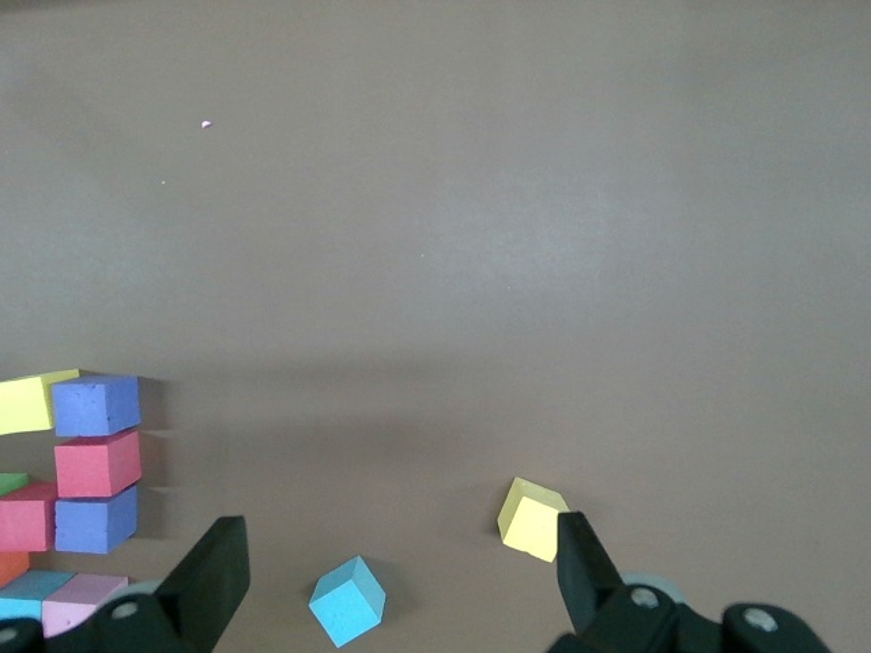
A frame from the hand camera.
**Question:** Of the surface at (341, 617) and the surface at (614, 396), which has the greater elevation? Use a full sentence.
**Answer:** Of the surface at (341, 617) and the surface at (614, 396), the surface at (341, 617) is higher.

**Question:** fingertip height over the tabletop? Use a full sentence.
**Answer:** The fingertips are 18.1 in off the tabletop.

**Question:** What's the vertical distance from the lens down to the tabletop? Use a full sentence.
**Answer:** The camera is 24.3 in above the tabletop.

